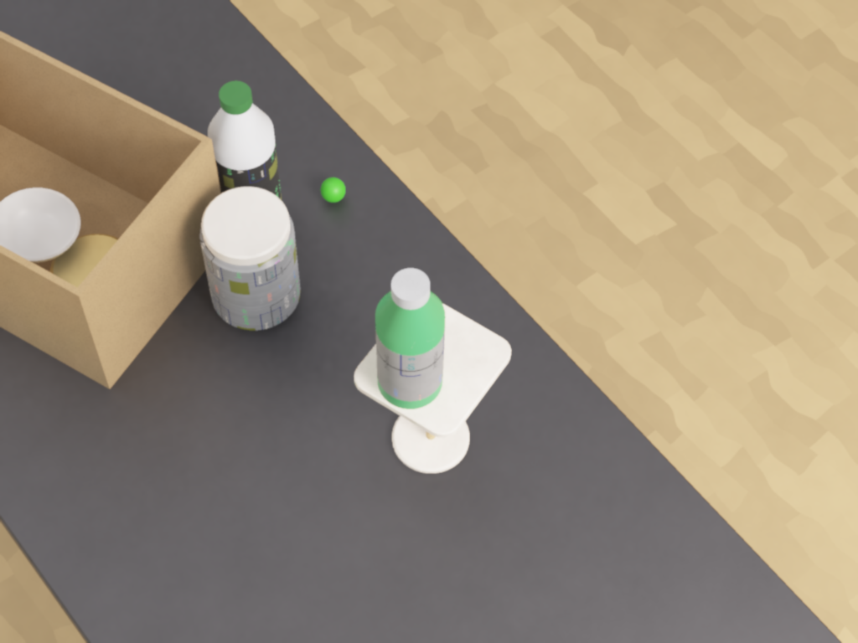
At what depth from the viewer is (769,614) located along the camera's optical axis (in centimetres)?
143.4

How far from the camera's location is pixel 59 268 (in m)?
1.566

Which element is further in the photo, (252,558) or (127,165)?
(127,165)

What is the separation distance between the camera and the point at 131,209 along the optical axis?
164.5 centimetres

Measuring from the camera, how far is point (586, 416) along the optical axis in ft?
5.029

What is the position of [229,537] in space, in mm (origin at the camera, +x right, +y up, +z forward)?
(-182, -197, 1465)

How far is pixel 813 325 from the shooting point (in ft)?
7.887

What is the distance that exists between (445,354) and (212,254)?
0.249 m

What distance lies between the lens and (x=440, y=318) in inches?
50.39

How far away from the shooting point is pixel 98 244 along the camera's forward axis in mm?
1580

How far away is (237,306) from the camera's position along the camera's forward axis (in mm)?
1534

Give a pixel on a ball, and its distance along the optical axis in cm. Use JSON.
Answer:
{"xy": [333, 189], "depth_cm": 163.6}

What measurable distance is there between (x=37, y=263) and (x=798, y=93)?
146.1cm

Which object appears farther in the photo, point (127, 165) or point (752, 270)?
point (752, 270)

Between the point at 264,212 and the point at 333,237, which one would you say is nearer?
the point at 264,212

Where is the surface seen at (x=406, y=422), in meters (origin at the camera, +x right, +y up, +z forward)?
(-0.021, -0.095, 1.518)

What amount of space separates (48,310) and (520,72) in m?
1.342

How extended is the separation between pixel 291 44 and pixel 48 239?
1158 mm
